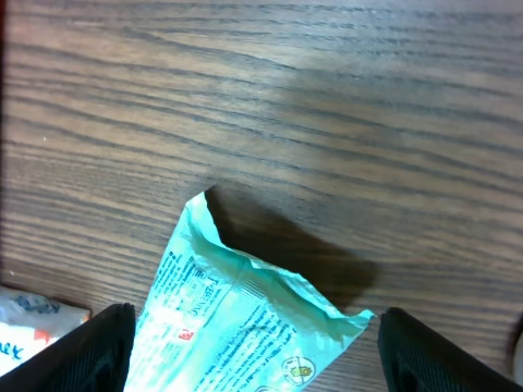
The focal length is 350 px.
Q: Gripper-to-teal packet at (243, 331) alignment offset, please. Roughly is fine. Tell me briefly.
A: Jog 1 cm to the left and 3 cm down.
